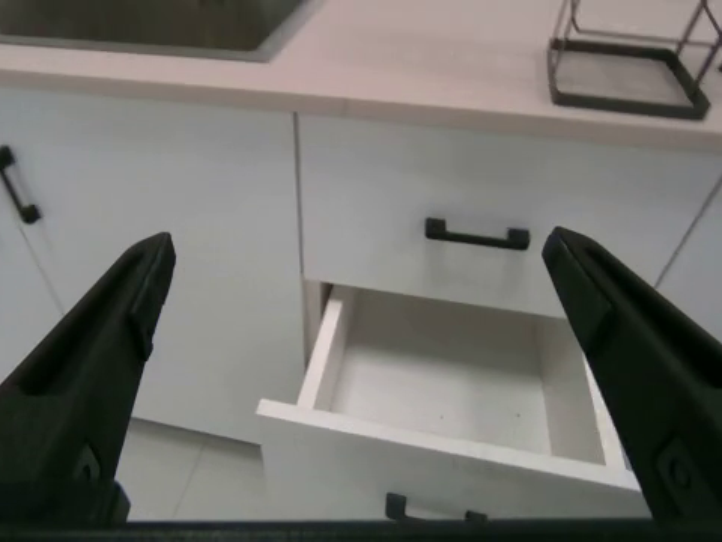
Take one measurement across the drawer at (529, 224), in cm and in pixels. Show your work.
True size ≈ 35.5 cm
Endpoints: (301, 202), (680, 240)
Apparent size = √((680 - 301)² + (240 - 202)²) = 381 px
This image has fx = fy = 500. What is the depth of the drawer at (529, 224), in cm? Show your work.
Depth = focal length × true size / apparent size = 500 × 35.5 / 381 = 46.6 cm
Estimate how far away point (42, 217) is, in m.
0.622
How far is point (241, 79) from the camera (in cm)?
44.7
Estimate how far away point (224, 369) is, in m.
0.746
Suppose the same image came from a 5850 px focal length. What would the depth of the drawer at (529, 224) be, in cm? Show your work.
Depth = focal length × true size / apparent size = 5850 × 35.5 / 381 = 545.1 cm
